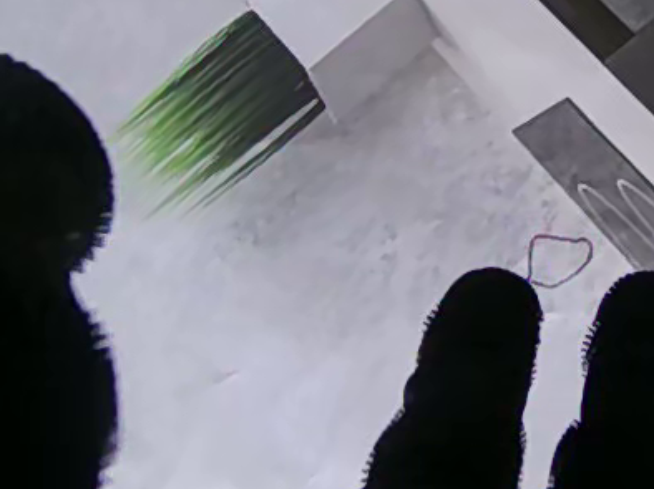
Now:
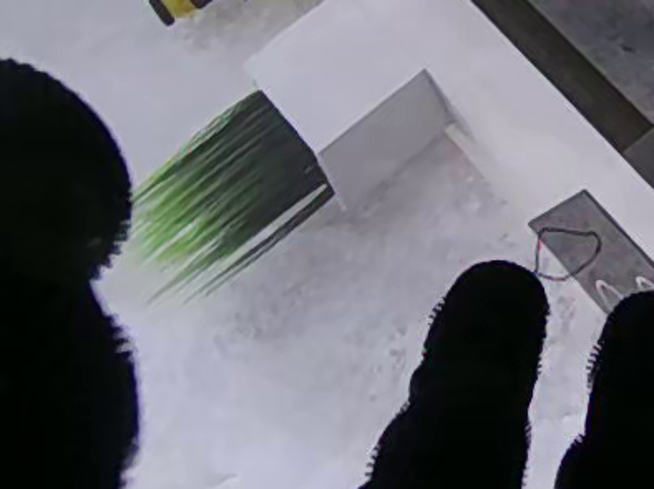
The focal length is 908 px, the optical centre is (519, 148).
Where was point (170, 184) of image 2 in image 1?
[168, 102]
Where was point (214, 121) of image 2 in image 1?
[210, 41]
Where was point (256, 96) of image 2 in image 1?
[249, 16]
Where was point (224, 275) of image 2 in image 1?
[223, 187]
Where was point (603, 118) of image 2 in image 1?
[586, 29]
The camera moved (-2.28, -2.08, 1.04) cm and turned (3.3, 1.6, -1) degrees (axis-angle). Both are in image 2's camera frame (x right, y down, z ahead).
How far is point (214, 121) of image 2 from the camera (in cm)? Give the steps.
In image 1: (210, 41)
Lens distortion: small
Corrected for the turn = (210, 41) rotated by (-3.3, -1.6, 1) degrees = (185, 87)
Disparity in y = 87 - 121 = -34 px
Pixels from centre = 87 - 148 = -61 px
Depth = (focal length · move down - pixels from centre · move ahead) / disparity = (908 · (-2.08) - (-61) · 1.04) / (-34) = (-1888.64 - (-63.44)) / (-34) = -1825.2 / (-34) = 53.7 cm
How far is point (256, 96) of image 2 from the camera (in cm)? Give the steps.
In image 1: (249, 16)
Lens distortion: small
Corrected for the turn = (249, 16) rotated by (-3.3, -1.6, 1) degrees = (225, 63)
Disparity in y = 63 - 96 = -33 px
Pixels from centre = 63 - 148 = -85 px
Depth = (focal length · move down - pixels from centre · move ahead) / disparity = (908 · (-2.08) - (-85) · 1.04) / (-33) = (-1888.64 - (-88.4)) / (-33) = -1800.24 / (-33) = 54.6 cm
